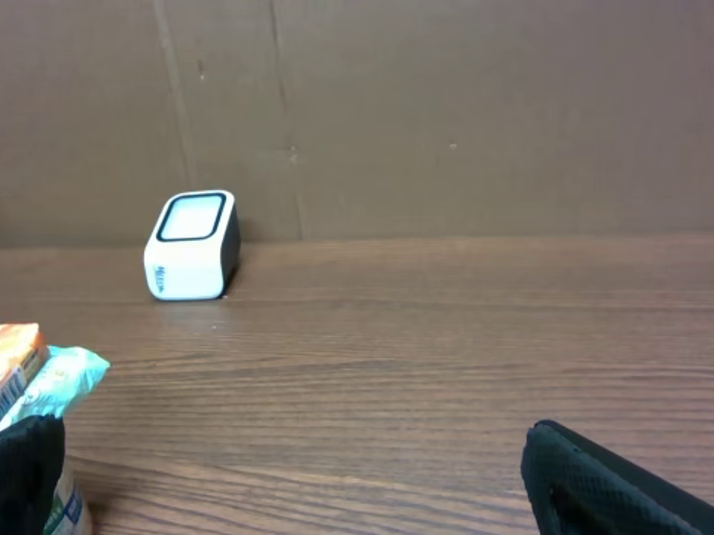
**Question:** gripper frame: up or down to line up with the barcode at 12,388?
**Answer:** down

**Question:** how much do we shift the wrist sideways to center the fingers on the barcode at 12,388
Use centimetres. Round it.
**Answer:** left by 14

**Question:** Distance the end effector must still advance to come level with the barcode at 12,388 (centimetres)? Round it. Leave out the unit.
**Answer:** 12

